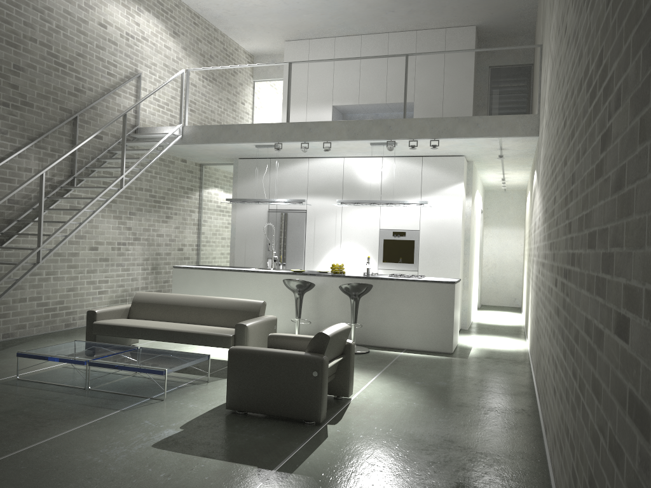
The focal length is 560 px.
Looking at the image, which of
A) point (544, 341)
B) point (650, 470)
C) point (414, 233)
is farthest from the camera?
point (414, 233)

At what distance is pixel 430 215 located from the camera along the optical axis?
9.59m

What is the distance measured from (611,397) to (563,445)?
1496 millimetres

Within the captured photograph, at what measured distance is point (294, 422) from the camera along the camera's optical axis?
4.44 metres

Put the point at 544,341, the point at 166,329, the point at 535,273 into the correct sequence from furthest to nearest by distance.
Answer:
the point at 535,273 > the point at 166,329 > the point at 544,341

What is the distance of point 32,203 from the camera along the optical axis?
7.66 m

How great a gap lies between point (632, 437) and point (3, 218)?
7.66m

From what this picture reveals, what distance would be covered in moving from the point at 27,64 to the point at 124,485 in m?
6.38

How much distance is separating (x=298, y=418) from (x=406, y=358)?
3.08 metres

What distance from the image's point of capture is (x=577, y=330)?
2588 mm

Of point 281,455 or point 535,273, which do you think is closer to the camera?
point 281,455

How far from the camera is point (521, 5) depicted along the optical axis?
10.5m

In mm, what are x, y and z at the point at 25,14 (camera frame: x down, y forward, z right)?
(-3035, 7445, -3958)

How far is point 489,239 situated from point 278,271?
7.94 m

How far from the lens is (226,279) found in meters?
8.66

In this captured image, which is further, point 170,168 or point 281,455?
point 170,168

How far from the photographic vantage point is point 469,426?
4.50 metres

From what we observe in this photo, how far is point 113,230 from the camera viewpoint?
9241 millimetres

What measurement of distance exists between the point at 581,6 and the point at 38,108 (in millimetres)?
7110

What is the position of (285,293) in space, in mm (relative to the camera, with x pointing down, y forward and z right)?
(739, 8352, -598)

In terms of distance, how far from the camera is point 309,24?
11.8m

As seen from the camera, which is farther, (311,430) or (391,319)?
(391,319)

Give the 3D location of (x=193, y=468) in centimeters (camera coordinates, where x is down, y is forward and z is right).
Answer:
(138, 346, -81)
